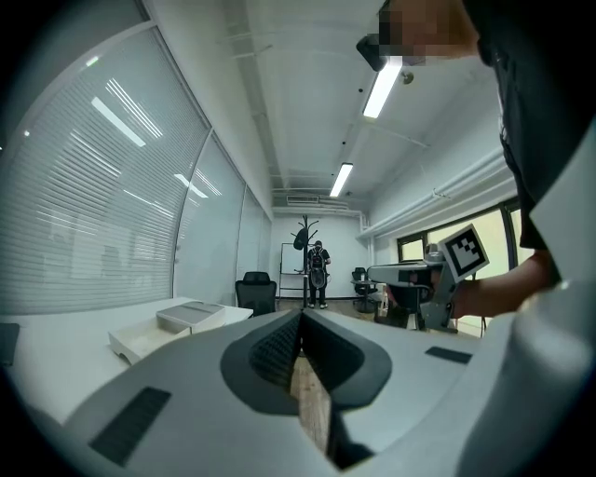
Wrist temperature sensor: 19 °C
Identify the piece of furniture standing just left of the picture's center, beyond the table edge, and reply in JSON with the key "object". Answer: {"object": "black office chair"}
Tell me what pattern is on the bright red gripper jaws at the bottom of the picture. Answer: The jaws are black, with a textured grid.
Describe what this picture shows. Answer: A wide-angle view from a gripper with dark jaws shows an office room with a white table, an open box, black chairs, a coat rack, a person standing at the far end, and another person close by on the right.
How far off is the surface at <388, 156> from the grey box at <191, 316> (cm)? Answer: ~364cm
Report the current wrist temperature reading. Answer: The wrist temperature sensor reads 19 °C.
